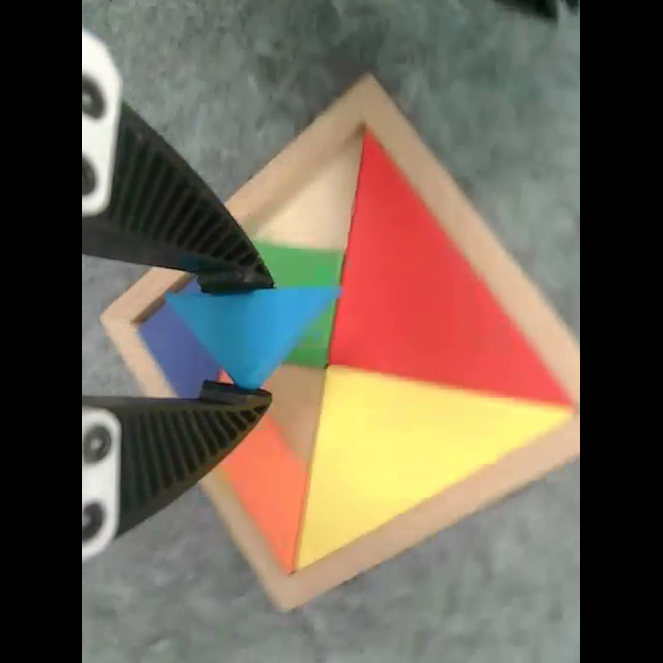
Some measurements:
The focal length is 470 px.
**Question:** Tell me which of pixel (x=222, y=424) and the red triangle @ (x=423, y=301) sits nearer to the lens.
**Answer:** pixel (x=222, y=424)

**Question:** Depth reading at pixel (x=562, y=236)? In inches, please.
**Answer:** 5

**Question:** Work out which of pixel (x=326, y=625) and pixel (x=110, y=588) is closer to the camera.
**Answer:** pixel (x=326, y=625)

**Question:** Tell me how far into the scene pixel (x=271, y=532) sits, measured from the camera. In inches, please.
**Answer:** 6

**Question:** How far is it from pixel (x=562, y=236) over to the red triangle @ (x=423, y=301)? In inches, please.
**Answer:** 2

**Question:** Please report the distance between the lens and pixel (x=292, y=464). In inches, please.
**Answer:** 6

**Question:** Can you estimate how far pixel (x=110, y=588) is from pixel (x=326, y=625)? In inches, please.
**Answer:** 4

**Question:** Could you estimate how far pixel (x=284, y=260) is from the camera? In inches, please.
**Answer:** 6

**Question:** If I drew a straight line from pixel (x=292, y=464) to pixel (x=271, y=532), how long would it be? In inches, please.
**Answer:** 1

